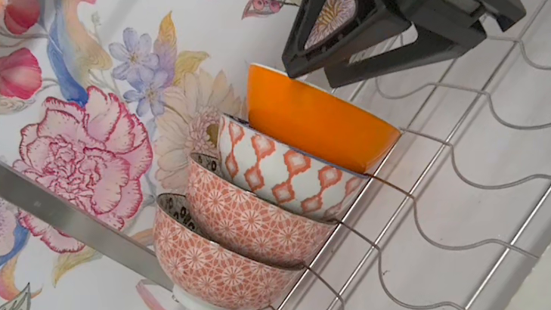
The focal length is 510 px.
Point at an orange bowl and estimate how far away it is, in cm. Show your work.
Position in the image: (298, 113)
Opposite edges: (248, 90), (385, 154)
Size in the image = sqrt((385 - 248)^2 + (154 - 90)^2) = 151 px
Real size: about 9.6 cm
Depth = focal length * real size / size in the image = 510 * 9.6 / 151 = 32.4 cm
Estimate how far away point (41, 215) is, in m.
0.368
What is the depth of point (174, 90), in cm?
52.3
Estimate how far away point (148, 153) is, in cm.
53.2
